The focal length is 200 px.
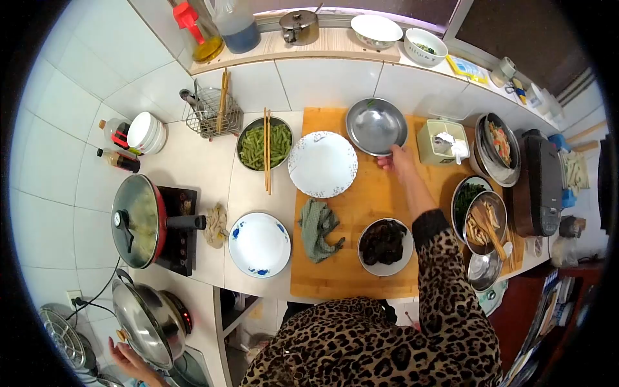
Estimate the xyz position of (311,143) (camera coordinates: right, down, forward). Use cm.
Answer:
(-0.5, -11.8, 55.6)

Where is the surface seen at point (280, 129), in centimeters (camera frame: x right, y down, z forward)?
(-9.2, -16.1, 55.4)

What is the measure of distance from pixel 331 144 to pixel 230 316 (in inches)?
35.11

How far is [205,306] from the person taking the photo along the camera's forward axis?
20.39 inches

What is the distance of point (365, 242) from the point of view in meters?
0.46

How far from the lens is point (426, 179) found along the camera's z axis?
531mm

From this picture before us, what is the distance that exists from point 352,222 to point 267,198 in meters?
0.25

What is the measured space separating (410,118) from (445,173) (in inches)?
8.07

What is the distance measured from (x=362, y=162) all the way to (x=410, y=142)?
17.3cm

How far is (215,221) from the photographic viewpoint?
0.55 metres

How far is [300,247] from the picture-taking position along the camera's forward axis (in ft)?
1.68

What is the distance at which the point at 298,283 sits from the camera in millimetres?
495

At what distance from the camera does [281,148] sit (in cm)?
54.9

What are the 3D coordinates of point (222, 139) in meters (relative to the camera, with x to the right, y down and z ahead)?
(-0.312, -0.157, 0.625)

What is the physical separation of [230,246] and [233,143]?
33.1 cm

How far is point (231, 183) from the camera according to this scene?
59.2 centimetres

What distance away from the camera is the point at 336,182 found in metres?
0.53

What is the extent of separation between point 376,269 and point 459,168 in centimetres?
42.7
